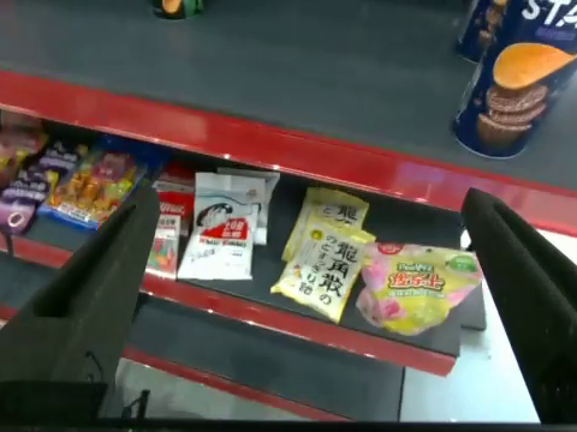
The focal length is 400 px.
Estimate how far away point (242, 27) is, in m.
0.478
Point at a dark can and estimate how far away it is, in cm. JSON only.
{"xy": [551, 30], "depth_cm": 25.4}
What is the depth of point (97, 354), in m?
0.085
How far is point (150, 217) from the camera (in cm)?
11.7
